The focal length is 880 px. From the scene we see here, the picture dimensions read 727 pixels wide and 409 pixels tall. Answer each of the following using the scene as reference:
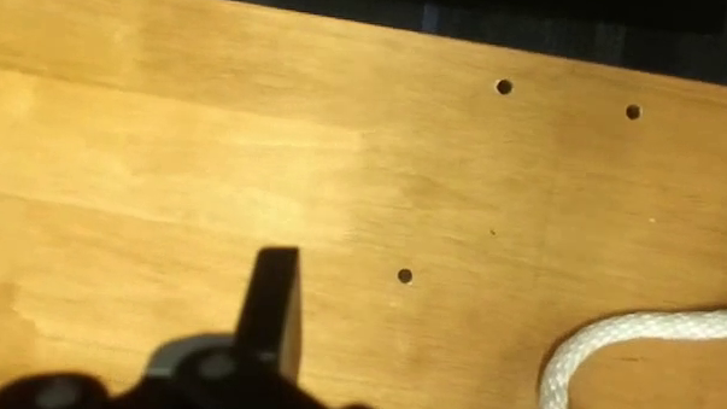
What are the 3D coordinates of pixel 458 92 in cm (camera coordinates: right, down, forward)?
(5.9, -7.0, 54.8)

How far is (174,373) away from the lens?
11.5cm

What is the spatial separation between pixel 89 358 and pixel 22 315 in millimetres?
51

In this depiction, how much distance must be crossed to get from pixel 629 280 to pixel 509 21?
0.802 m

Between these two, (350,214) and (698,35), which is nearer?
(350,214)

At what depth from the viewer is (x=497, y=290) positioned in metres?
0.556

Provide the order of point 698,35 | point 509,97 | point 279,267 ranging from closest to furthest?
1. point 279,267
2. point 509,97
3. point 698,35

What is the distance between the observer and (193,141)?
0.558 meters

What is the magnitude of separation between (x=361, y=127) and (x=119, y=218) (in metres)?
0.164

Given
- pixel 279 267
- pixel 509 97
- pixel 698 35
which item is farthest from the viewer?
pixel 698 35

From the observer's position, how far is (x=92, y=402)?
0.107m

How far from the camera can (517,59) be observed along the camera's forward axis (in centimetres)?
54.5

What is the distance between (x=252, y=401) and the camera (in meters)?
0.109

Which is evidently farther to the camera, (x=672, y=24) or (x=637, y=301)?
(x=672, y=24)

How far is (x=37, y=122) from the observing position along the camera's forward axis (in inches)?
22.13

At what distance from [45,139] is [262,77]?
0.470 feet

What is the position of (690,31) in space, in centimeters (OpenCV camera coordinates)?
(47.5, -25.1, 127.5)

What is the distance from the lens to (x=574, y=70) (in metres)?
0.543

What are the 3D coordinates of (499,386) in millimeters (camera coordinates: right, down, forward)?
(86, 115, 560)

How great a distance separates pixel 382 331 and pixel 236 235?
0.361ft

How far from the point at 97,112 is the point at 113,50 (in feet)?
0.134

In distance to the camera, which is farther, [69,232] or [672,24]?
[672,24]

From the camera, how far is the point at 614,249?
0.550 meters
